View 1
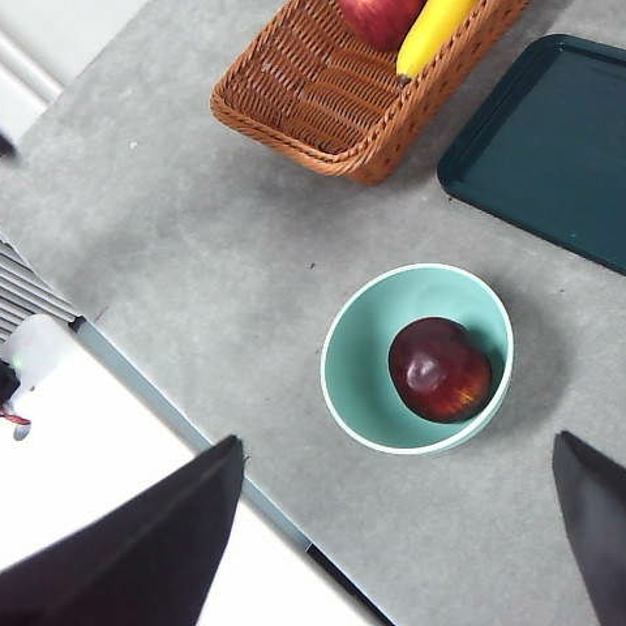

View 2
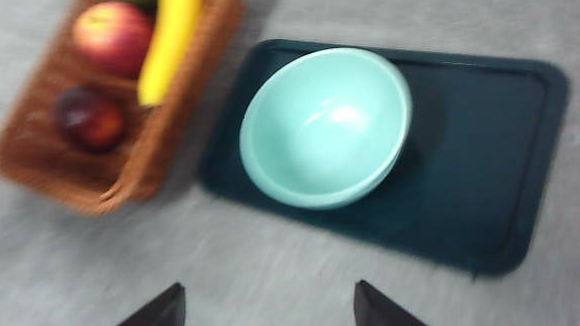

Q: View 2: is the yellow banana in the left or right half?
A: left
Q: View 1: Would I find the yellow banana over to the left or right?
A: right
